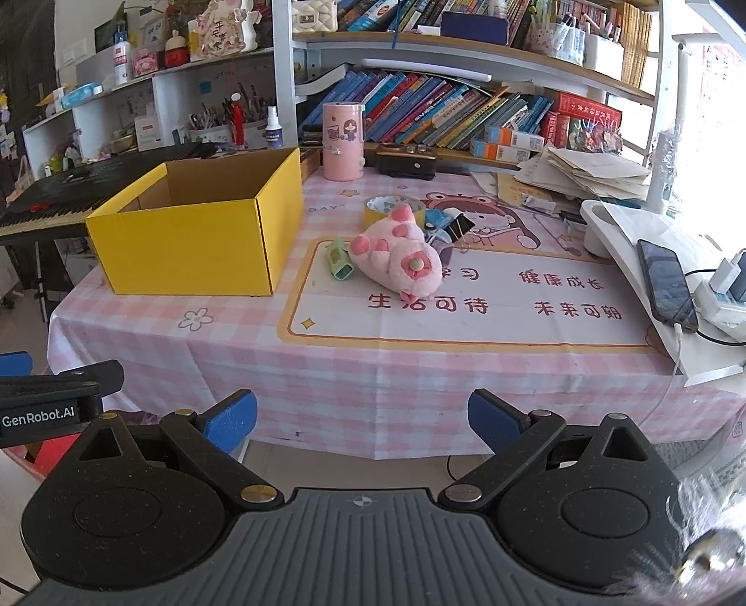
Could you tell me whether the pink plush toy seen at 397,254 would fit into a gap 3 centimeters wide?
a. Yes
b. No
b.
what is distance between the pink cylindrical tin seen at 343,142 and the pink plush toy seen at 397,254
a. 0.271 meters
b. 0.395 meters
b.
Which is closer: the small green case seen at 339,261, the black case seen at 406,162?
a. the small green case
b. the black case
a.
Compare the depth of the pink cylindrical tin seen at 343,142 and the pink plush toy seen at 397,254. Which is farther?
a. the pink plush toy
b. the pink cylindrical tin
b.
